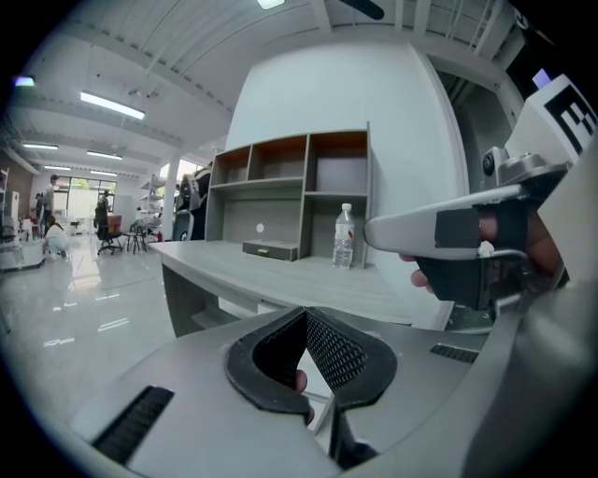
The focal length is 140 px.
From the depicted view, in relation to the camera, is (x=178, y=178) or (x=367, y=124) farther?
(x=178, y=178)

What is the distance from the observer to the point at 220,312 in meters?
0.707

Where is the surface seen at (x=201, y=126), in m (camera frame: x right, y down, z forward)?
(-2.305, -2.540, 2.314)

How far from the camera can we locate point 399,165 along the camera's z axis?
541mm

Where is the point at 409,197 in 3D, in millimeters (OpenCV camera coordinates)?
(490, -181, 538)

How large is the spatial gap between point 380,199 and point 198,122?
3870 mm

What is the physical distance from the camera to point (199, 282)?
15.25 inches

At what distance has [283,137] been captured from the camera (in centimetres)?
58.4

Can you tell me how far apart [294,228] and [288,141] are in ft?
1.434

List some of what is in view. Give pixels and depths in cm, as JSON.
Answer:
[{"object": "desk", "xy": [281, 270], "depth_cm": 42.4}, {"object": "open shelving", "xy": [289, 187], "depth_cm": 68.0}]

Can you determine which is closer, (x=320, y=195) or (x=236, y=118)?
(x=320, y=195)

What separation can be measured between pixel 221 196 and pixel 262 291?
833 millimetres

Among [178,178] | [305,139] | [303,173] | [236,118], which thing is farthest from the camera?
[178,178]

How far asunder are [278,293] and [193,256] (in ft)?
1.370

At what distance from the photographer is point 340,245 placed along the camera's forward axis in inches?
18.77

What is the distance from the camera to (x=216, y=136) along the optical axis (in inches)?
109.59

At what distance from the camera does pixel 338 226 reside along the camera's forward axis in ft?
1.577

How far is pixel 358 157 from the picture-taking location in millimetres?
586
